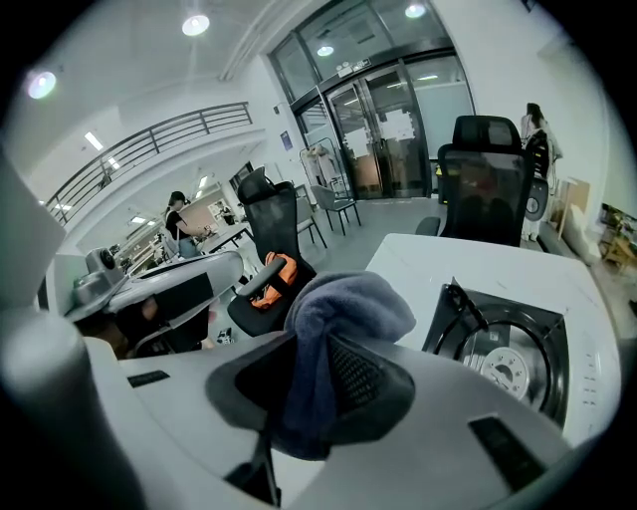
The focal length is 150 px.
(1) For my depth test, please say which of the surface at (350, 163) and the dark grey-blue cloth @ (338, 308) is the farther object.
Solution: Between the surface at (350, 163) and the dark grey-blue cloth @ (338, 308), the one lying at greater depth is the surface at (350, 163).
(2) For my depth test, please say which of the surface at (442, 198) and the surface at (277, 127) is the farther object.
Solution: Between the surface at (442, 198) and the surface at (277, 127), the one lying at greater depth is the surface at (277, 127).
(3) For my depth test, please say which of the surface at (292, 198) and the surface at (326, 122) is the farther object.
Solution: Between the surface at (292, 198) and the surface at (326, 122), the one lying at greater depth is the surface at (326, 122).
